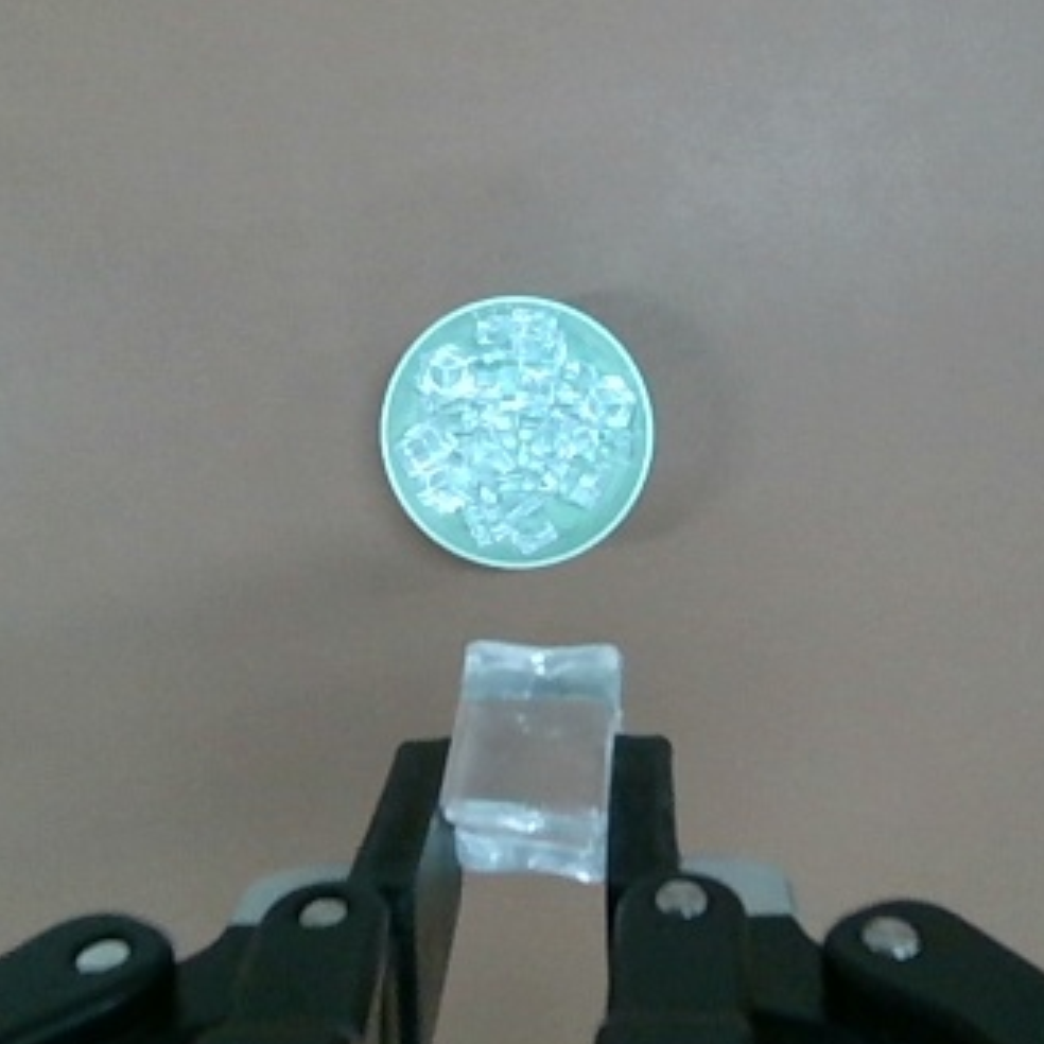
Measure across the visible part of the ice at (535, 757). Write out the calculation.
True span ≈ 1.9 cm
Edge pixels: (453, 750), (608, 764)
Span in pixels = √((608 − 453)² + (764 − 750)²) = 156 px
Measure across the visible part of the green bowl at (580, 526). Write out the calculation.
True span ≈ 13.6 cm
Edge pixels: (380, 432), (654, 432)
Span in pixels = 654 − 380 = 274 px
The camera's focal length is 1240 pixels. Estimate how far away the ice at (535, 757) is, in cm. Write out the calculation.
Depth = focal length × true span / span in pixels = 1240 × 1.9 / 156 = 15.1 cm
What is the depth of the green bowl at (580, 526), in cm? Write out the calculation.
Depth = focal length × true span / span in pixels = 1240 × 13.6 / 274 = 61.5 cm
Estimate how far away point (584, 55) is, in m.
0.652
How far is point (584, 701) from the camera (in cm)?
16.0
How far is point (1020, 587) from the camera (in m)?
0.656
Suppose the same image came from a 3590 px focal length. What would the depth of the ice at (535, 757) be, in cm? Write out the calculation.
Depth = focal length × true span / span in pixels = 3590 × 1.9 / 156 = 43.7 cm
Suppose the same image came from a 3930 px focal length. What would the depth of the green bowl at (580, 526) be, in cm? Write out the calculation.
Depth = focal length × true span / span in pixels = 3930 × 13.6 / 274 = 195.1 cm
